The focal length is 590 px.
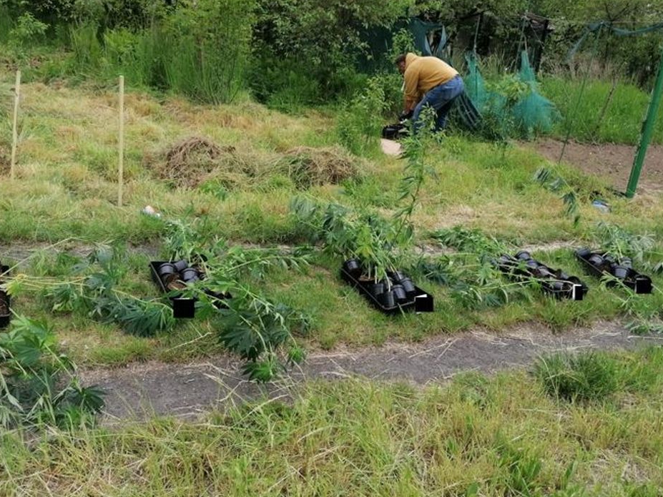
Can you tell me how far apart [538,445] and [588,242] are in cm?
315

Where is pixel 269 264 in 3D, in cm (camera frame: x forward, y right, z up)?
(362, -38, -10)

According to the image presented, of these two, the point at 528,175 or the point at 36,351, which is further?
the point at 528,175

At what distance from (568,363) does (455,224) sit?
2288 millimetres

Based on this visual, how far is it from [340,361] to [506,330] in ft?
3.55

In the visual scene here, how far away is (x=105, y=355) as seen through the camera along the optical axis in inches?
103

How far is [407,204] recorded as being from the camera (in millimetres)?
5252

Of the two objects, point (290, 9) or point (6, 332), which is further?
point (290, 9)

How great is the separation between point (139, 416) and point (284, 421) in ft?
1.85

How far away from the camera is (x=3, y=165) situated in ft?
16.8

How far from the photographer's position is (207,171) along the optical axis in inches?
215

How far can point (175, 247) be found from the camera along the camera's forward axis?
3525 millimetres

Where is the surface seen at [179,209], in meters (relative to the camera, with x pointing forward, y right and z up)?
(4.54, -1.19, 0.30)

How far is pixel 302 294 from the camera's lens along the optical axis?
3.42 m

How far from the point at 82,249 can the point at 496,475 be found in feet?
9.52

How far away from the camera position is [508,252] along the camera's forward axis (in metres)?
4.11

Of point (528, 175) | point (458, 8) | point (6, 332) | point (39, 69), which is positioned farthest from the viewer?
point (458, 8)

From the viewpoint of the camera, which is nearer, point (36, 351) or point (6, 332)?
point (36, 351)

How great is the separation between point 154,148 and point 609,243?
4295 mm

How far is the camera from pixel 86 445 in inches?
79.5

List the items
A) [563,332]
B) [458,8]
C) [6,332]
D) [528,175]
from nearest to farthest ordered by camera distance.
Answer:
[6,332] → [563,332] → [528,175] → [458,8]

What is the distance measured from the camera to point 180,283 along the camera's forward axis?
3.16 m

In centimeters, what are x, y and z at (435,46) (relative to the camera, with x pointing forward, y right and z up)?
(1096, 193, 377)
